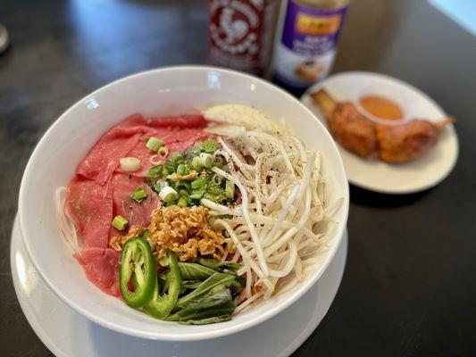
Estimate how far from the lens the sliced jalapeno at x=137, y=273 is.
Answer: 32.7 cm
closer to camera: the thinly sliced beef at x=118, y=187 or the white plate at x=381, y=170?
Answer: the thinly sliced beef
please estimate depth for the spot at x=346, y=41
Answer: 62.3 cm
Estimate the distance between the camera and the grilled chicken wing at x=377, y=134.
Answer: 49.0 cm
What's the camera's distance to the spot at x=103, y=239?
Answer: 34.8 cm
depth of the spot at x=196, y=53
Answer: 59.4 cm
